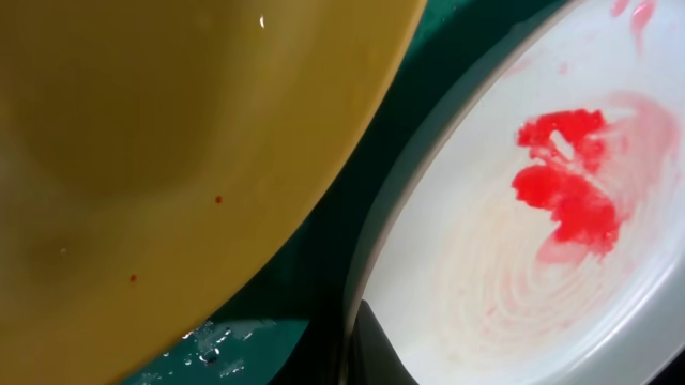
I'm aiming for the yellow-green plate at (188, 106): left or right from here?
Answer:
Going by the photo, left.
